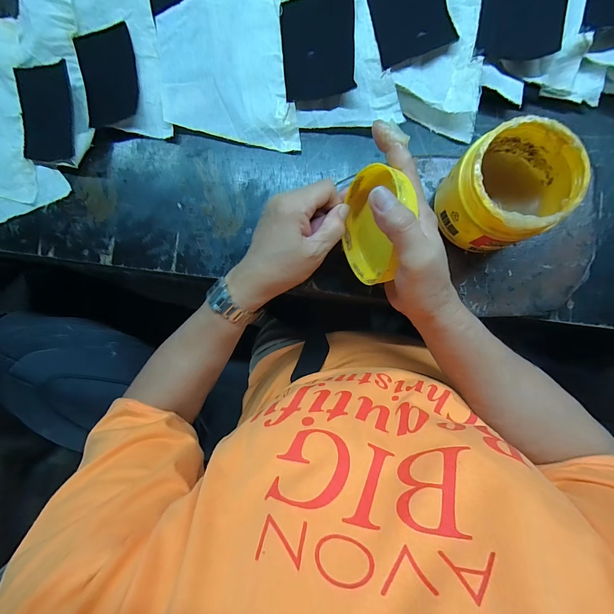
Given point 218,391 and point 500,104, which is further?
point 218,391

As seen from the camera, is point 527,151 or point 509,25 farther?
point 509,25

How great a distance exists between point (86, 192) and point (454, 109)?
17.50 inches

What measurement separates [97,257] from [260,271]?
254mm

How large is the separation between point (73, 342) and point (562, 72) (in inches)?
28.05

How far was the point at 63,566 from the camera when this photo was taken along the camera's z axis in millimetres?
153

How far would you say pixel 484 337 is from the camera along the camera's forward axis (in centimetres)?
25.0

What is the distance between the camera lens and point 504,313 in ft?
1.035

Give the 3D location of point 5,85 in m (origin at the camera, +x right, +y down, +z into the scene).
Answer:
(-0.355, -0.261, 0.352)

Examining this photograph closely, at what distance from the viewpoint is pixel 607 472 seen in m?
0.231

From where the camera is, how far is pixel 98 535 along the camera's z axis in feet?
0.557

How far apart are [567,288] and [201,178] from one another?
0.428m

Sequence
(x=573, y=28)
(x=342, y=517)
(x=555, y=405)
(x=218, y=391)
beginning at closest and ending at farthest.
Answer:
1. (x=342, y=517)
2. (x=555, y=405)
3. (x=573, y=28)
4. (x=218, y=391)

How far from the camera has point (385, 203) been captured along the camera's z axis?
203 millimetres

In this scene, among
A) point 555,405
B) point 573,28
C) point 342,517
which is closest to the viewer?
point 342,517

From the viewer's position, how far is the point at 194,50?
34.3 centimetres

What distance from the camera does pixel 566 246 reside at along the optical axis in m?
0.313

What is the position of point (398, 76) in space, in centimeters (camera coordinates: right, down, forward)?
(9.8, -24.6, 31.8)

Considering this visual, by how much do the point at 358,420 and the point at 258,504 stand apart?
9.3cm

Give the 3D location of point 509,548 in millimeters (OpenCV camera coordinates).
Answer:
(104, 124, 153)

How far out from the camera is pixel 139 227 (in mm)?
371

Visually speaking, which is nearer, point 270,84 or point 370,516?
point 370,516

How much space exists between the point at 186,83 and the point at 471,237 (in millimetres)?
361
